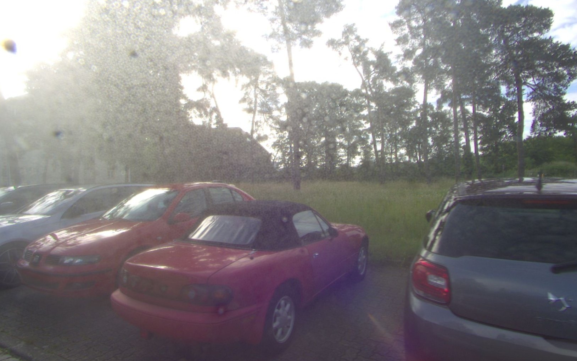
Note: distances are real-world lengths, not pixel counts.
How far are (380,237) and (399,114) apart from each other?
4985 centimetres

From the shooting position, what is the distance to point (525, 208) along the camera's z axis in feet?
7.45

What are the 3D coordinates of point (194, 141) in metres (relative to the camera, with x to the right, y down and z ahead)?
(-4.52, -1.79, 16.38)

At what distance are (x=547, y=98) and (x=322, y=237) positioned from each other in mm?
44071

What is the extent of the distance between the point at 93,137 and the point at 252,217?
114ft

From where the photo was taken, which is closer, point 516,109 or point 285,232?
point 285,232

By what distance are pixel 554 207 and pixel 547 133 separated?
4563 cm

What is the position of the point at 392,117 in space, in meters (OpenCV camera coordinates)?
(16.04, -9.32, 55.09)

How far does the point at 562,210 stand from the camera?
2178 mm

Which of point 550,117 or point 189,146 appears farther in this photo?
point 550,117

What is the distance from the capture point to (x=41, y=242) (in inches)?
172

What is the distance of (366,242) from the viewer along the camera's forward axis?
5.33 meters

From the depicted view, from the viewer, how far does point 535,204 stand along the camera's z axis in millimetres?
2213

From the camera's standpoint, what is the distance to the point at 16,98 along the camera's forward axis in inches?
1232

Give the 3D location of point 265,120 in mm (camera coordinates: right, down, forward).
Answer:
(-3831, -9559, 57973)

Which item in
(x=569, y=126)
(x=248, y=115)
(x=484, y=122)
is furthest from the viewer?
(x=248, y=115)

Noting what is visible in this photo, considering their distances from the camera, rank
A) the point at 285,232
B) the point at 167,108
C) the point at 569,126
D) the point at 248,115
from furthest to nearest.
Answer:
the point at 248,115, the point at 569,126, the point at 167,108, the point at 285,232

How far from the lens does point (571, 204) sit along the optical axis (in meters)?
2.17

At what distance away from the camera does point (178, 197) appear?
17.4 ft

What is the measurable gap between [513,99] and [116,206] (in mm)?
41684

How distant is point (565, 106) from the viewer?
37.7 meters

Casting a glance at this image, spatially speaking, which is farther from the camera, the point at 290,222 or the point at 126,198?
the point at 126,198

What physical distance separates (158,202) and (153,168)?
82.6 ft
